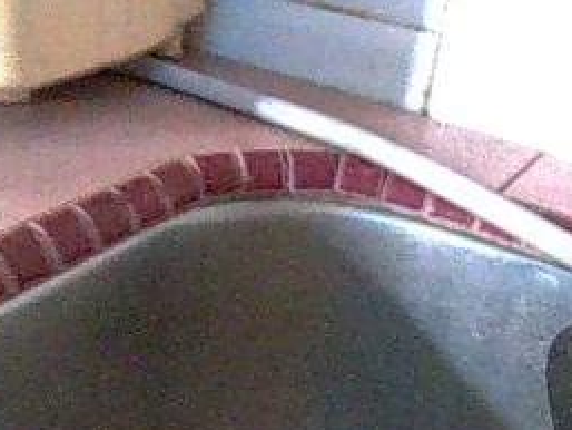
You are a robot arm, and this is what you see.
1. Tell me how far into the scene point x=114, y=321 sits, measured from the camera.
Point x=114, y=321 sits about 29.8 cm away.
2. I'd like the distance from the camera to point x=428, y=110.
41.4 cm or so.
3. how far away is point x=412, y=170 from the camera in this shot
The camera is 33.9 cm from point x=412, y=170.
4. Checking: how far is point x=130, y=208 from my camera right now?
Its depth is about 30.2 cm.
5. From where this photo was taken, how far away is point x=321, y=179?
About 34.8 cm from the camera.
